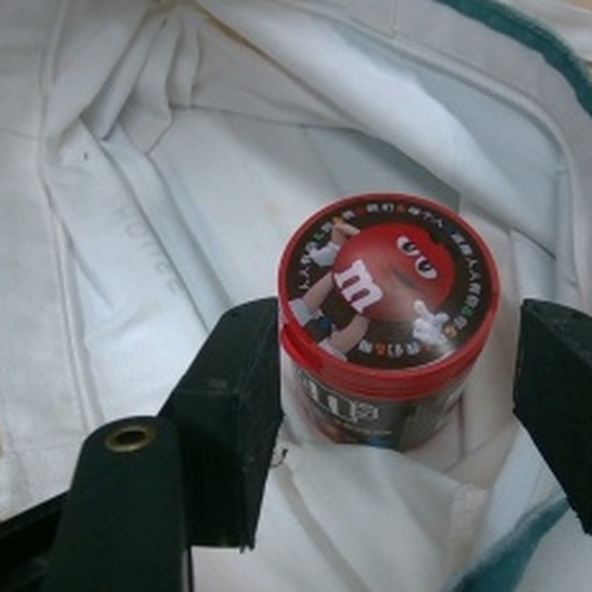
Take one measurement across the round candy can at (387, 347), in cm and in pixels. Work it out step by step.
Physical size ≈ 8.3 cm
Opposite edges: (387, 195), (387, 447)
Size in the image = 447 - 195 = 252 px
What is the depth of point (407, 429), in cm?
17.8
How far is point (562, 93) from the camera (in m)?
0.188
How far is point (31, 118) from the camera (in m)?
0.251
